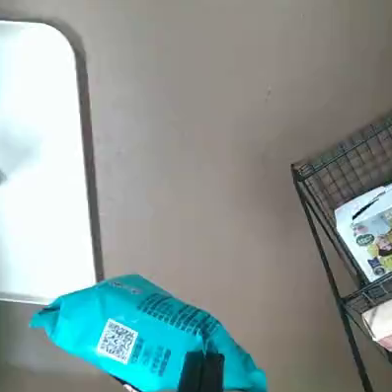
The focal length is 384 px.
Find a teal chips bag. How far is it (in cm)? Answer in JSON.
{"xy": [148, 334], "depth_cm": 15.6}
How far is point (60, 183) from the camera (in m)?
0.51
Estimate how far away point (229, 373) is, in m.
0.15
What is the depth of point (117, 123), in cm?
46.2
